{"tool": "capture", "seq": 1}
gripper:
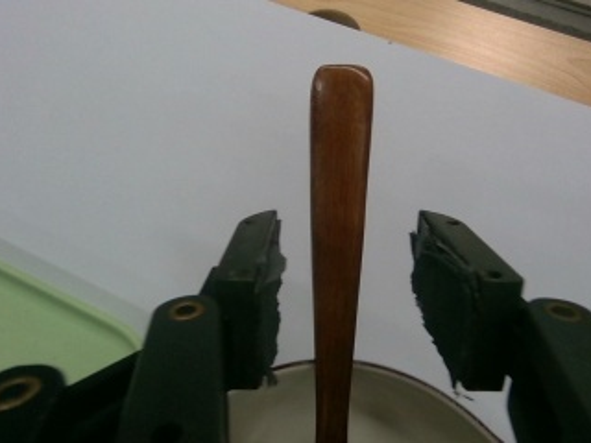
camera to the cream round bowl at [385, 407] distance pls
126 mm

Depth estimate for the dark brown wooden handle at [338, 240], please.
84 mm

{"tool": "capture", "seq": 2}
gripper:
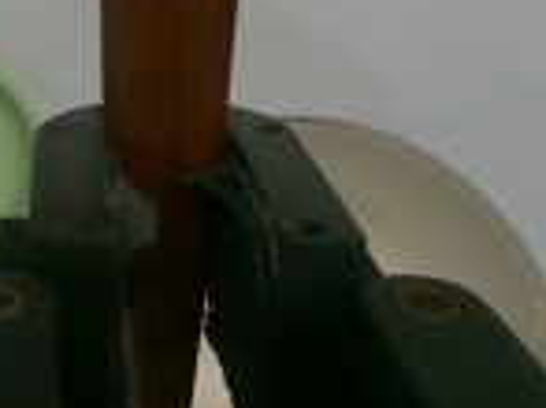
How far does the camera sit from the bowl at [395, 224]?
216 mm

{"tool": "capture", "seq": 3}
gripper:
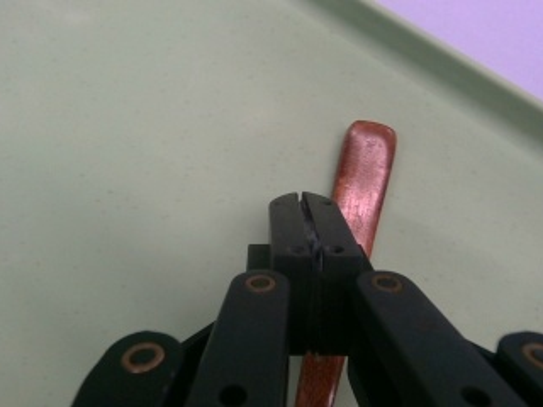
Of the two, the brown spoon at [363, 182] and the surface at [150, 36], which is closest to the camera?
the brown spoon at [363, 182]

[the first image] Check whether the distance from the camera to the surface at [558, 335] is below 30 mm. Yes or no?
no

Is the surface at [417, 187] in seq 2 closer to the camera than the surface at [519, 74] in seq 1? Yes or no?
yes

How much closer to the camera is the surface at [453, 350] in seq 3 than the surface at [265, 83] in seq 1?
205 mm

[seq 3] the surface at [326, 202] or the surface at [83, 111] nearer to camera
the surface at [326, 202]

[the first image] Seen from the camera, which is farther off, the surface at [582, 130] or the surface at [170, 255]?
the surface at [582, 130]

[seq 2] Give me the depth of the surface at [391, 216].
215 mm

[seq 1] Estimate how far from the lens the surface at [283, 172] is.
227 mm

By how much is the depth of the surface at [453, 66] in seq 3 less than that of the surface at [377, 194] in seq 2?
90 mm

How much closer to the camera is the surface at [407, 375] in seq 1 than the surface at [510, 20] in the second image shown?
183 mm

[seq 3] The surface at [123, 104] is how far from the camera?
132 mm

